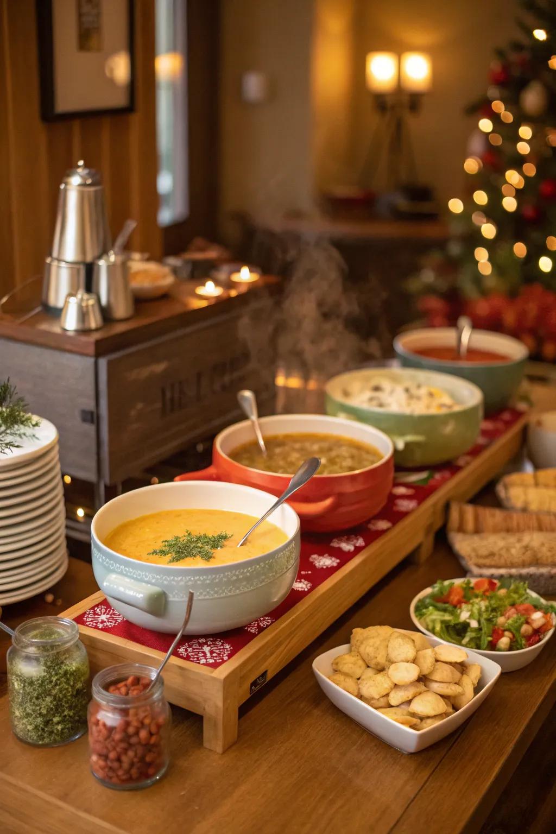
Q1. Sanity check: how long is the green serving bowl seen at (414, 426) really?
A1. A ruler laid along the green serving bowl seen at (414, 426) would read about 0.25 meters.

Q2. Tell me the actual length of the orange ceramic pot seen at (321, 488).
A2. Measured along its longest side, the orange ceramic pot seen at (321, 488) is about 0.29 meters.

